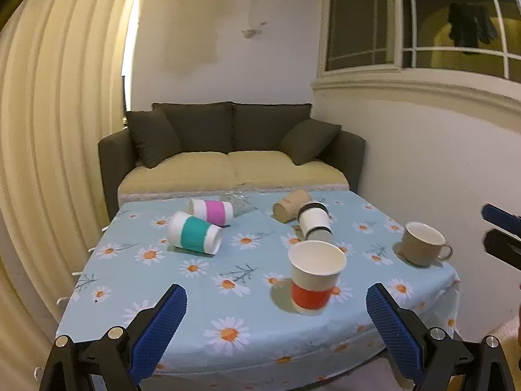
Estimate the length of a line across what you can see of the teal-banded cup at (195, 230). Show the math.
Physical size ≈ 6.1 cm
Opposite edges: (189, 250), (200, 218)
Size in pixels = √((200 − 189)² + (250 − 218)²) = 34 px
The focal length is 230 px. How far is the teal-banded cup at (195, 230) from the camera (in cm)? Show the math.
Depth = focal length × physical size / size in pixels = 230 × 6.1 / 34 = 41.3 cm
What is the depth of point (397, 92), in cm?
80.7
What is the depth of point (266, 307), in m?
0.316
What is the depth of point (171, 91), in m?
1.251
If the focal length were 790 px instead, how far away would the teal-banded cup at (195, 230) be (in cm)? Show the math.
Depth = focal length × physical size / size in pixels = 790 × 6.1 / 34 = 141.7 cm
